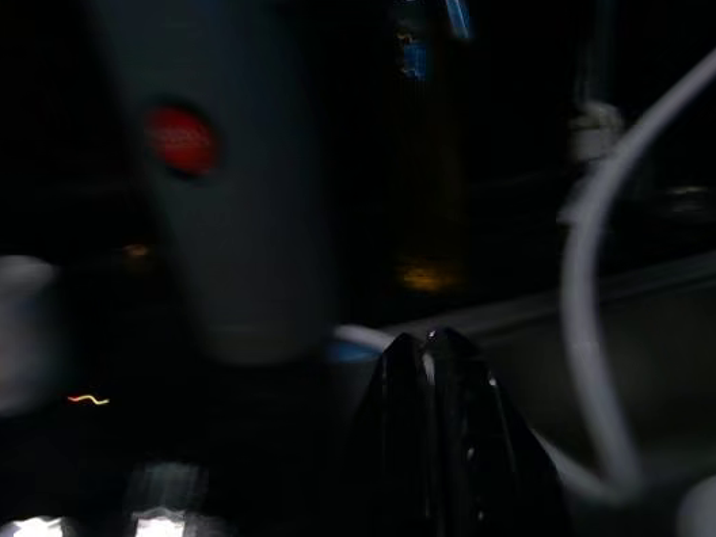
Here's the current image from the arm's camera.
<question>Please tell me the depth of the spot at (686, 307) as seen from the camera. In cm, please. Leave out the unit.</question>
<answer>44</answer>
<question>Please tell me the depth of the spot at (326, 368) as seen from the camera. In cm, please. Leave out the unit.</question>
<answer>38</answer>
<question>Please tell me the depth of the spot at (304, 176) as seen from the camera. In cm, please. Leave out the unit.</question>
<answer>34</answer>
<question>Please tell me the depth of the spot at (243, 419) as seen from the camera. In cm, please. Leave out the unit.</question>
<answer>34</answer>
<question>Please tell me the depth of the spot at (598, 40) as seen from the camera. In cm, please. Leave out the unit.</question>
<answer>43</answer>
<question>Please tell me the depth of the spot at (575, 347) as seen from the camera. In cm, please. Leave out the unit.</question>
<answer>29</answer>
